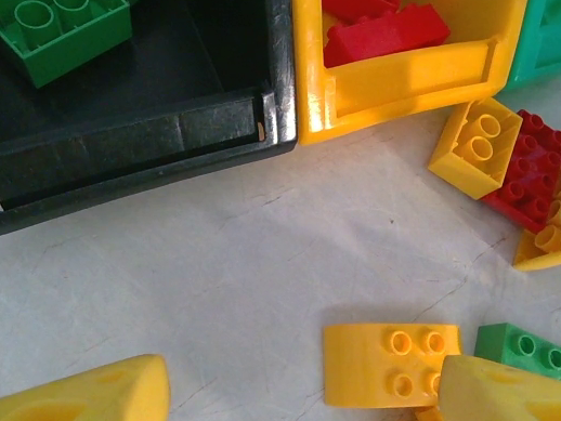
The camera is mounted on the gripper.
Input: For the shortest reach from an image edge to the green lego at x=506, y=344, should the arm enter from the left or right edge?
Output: Right.
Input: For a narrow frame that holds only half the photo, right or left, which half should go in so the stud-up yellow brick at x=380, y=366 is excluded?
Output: Left.
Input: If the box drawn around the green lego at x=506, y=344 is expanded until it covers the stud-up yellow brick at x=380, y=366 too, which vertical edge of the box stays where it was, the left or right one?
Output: Right.
